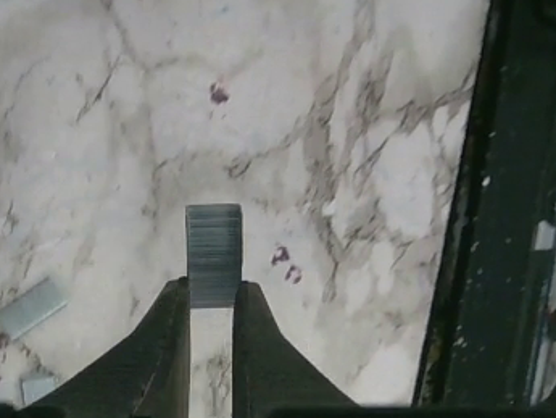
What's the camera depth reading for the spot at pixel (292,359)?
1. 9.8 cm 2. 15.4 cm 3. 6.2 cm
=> 1
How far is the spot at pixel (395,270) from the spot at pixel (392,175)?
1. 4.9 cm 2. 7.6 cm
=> 1
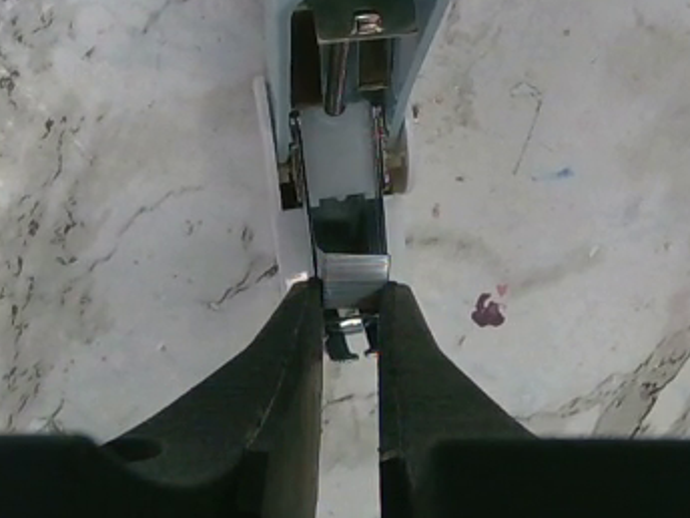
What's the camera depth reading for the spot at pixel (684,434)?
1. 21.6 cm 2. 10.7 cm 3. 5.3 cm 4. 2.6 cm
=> 1
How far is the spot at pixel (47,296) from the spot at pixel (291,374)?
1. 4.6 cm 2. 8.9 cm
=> 2
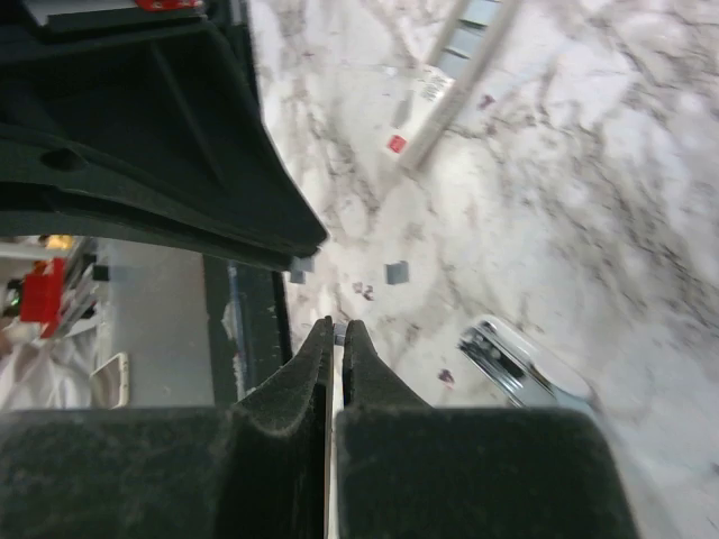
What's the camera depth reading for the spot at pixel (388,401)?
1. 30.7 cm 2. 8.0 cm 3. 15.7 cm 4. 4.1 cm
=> 2
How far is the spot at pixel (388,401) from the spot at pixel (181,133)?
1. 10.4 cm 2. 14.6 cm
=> 1
